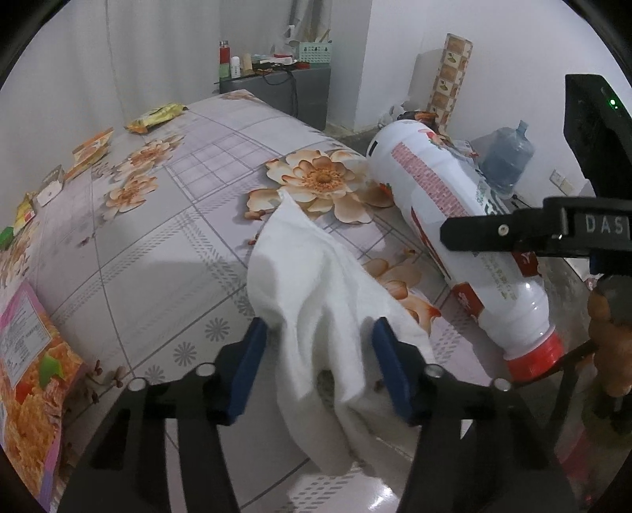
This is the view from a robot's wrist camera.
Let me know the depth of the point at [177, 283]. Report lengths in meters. ~0.146 m.
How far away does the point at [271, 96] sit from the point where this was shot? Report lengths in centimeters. ~87.6 cm.
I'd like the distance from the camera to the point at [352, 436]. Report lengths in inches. ~3.5 in.
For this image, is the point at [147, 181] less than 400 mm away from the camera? Yes.
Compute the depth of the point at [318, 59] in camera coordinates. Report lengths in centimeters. ~92.6 cm.
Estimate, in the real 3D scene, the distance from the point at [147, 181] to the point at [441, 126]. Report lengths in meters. ~1.558 m.
